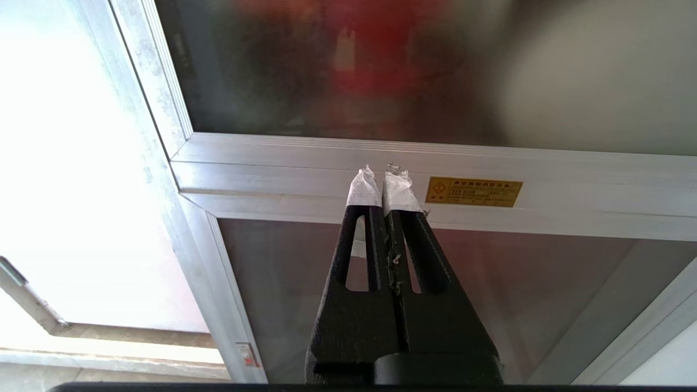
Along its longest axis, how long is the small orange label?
~0.091 m
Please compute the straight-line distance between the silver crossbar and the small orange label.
~0.094 m
